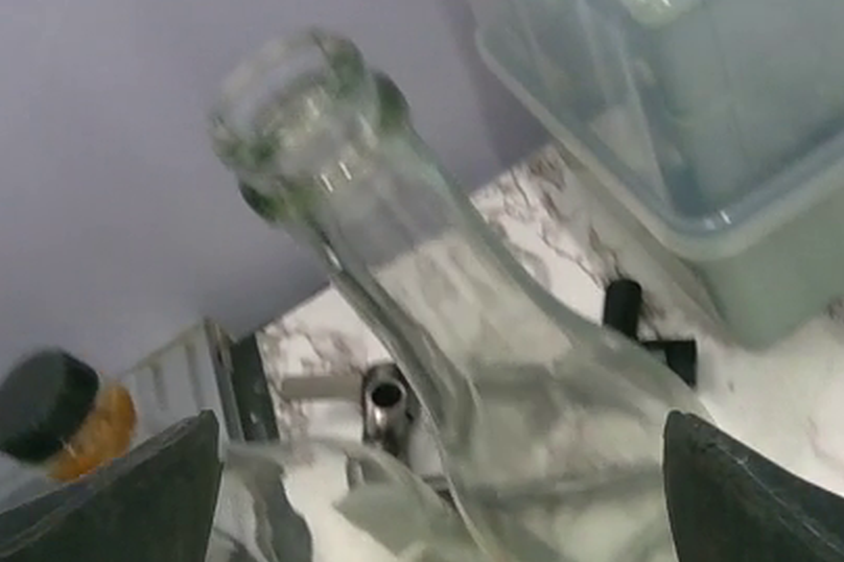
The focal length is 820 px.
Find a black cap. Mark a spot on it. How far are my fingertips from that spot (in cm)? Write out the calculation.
Where the fingertips would meet: pixel (438, 437), depth ≈ 14.9 cm
Black cap: pixel (42, 402), depth ≈ 19.4 cm
Ahead = object depth - fingertip depth = 19.4 - 14.9 = 4.5 cm
Right of the fingertips ≈ -9.6 cm
Down from the fingertips ≈ -0.2 cm
Distance = sqrt(ahead^2 + right^2 + down^2) = sqrt(4.5^2 + (-9.6)^2 + (-0.2)^2) = 10.6 cm
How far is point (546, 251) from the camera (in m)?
0.491
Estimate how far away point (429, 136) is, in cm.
55.0
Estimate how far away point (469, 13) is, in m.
0.500
